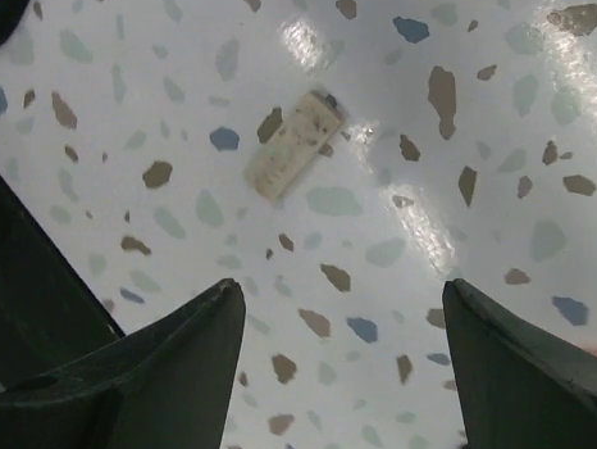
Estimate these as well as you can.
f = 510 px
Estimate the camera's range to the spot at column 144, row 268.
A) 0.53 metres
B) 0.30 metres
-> B
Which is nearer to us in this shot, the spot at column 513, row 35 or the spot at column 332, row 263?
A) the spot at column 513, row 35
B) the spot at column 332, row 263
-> A
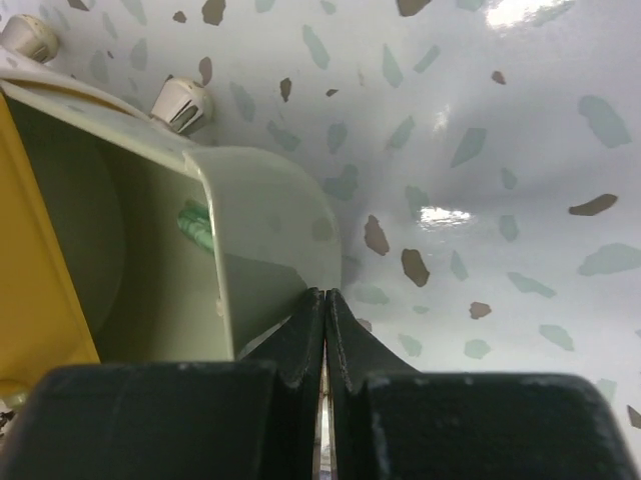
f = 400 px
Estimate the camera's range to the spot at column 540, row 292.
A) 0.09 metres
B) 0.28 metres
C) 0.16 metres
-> C
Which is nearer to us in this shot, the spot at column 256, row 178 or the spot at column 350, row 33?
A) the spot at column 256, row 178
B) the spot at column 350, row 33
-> A
